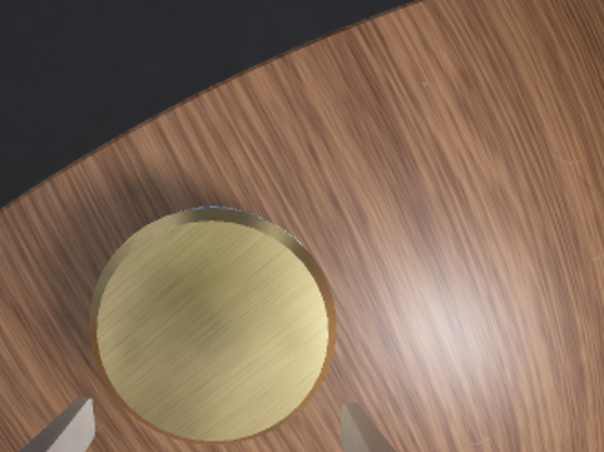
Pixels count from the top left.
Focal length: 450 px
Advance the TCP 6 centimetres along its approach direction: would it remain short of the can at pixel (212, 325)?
No.

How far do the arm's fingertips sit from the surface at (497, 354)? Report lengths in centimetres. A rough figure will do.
About 15 centimetres straight-line.

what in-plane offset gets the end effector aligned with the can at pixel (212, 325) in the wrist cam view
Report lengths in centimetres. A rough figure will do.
That's 0 centimetres left and 2 centimetres up.

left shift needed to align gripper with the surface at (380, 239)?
No.

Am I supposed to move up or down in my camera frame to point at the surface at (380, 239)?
Nudge it up.

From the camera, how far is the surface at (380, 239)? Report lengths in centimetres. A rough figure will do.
It's 18 centimetres away.

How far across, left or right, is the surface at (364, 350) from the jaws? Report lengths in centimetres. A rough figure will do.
6 centimetres right or so.

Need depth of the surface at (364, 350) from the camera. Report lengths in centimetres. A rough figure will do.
I'd estimate 19 centimetres.

